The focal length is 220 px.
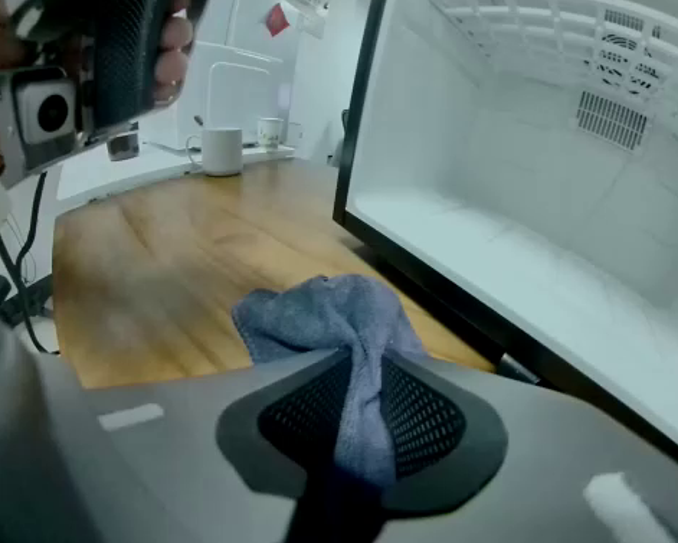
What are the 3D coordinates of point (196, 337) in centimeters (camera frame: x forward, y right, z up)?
(13.1, -9.3, -4.5)

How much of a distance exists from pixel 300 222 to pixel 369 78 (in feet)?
0.59

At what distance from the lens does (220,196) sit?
12.33 inches

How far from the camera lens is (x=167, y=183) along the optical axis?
13.44 inches

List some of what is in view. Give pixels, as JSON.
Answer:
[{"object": "blue-grey cloth", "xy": [334, 319]}]

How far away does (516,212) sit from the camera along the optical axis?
0.780 ft

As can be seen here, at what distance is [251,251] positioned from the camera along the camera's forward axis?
211mm

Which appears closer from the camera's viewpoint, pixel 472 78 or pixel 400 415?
pixel 400 415

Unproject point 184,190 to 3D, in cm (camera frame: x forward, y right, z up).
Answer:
(31.9, -26.4, 12.8)

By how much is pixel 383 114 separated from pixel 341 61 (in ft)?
8.18

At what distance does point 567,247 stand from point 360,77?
32.1cm

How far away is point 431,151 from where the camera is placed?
21.8cm

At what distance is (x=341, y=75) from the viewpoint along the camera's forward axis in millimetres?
1752

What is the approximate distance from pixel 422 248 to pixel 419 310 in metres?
0.05

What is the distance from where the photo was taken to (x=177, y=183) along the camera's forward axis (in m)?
0.34

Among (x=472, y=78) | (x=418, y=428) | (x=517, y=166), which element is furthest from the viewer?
(x=517, y=166)

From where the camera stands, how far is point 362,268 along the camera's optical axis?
0.680ft

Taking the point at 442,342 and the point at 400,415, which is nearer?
the point at 400,415
